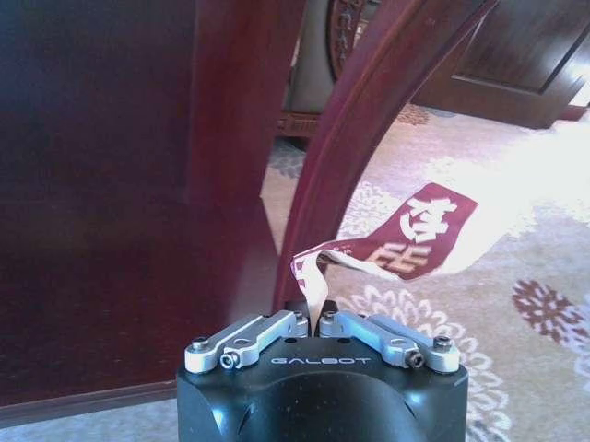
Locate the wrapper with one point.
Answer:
(405,239)

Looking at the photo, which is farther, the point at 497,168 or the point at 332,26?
the point at 497,168

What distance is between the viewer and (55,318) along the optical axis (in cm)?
60.1

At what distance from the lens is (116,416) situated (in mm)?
588

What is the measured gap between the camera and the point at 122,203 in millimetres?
796

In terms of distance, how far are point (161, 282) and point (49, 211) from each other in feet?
0.926

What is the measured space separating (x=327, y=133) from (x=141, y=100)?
439 millimetres

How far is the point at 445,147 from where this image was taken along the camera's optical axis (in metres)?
1.551

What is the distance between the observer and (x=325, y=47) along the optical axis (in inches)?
38.41

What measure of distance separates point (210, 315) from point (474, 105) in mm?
1773

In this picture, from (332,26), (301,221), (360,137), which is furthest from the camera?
(332,26)

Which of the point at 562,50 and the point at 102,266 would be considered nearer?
the point at 102,266

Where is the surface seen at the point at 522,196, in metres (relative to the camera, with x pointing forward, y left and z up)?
(1.411, -0.908, 0.106)

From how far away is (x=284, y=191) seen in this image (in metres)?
1.076

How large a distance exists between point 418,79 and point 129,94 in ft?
1.724

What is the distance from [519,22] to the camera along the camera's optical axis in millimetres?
1590

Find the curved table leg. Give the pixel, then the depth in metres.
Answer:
(368, 121), 0.367 metres

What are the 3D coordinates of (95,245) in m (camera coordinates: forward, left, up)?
(0.713, 0.390, -0.044)

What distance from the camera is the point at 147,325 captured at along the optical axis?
631 mm
